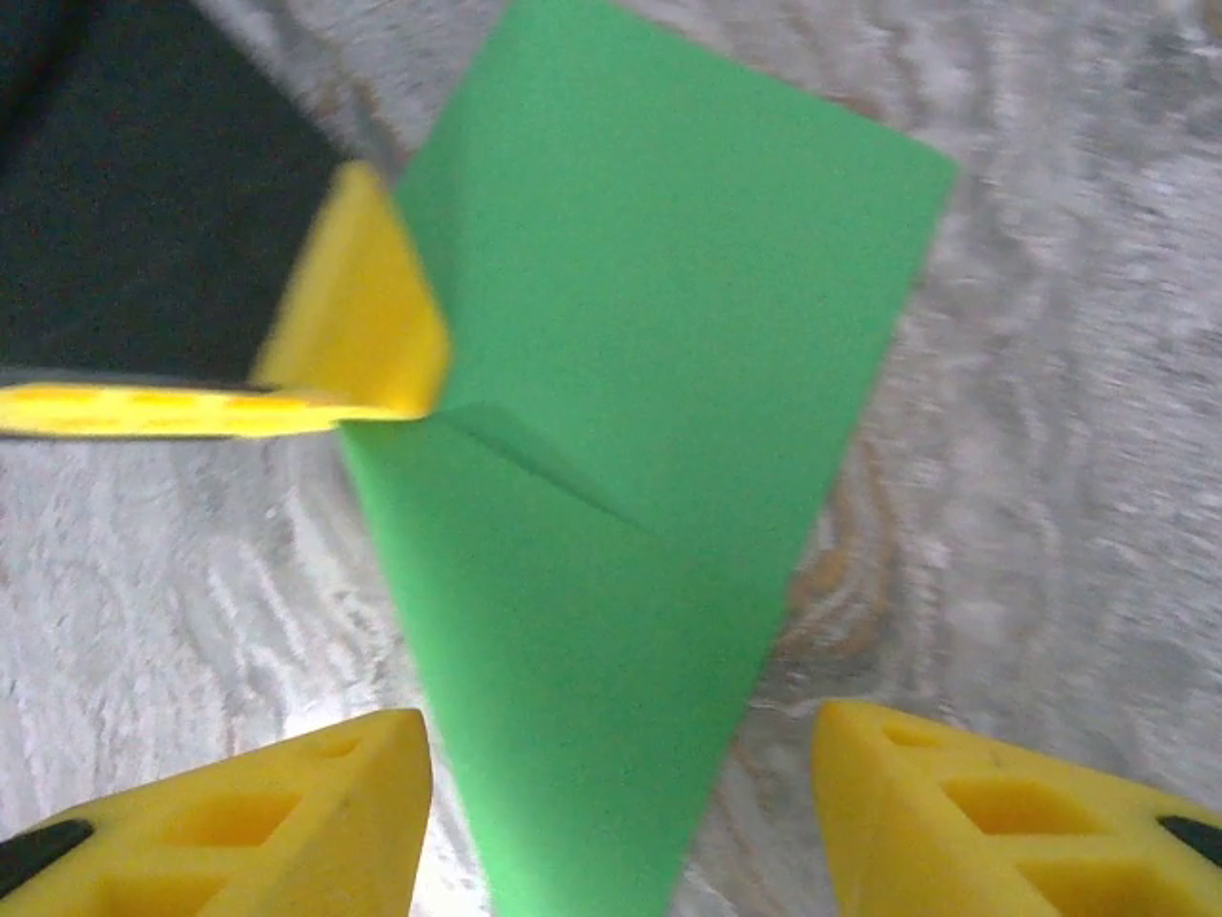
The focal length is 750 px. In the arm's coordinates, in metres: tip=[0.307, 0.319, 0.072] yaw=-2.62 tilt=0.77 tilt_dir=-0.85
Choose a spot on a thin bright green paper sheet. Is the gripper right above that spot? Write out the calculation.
Thin bright green paper sheet: pixel (673, 247)
Where the gripper would land: (671, 727)
Offset right in the picture ≈ 0.006 m
Offset up in the picture ≈ 0.098 m
Picture right, in the arm's axes = (cos(yaw), sin(yaw)) = (cos(-2.62), sin(-2.62)) = (-0.867, -0.498)
Picture up, in the arm's axes = (-sin(yaw), cos(yaw)) = (0.498, -0.867)
Move = offset right × picture right + offset up × picture up = 0.006 × (-0.867, -0.498) + 0.098 × (0.498, -0.867) = (0.044, -0.088) m
New position = tip + move = (0.307, 0.319) + (0.044, -0.088) = (0.351, 0.231) m
Distance to move = √(0.044² + (-0.088)²) = 0.098 m
Lined up (within 0.02 m)? 0.098 ≥ 0.02, so no
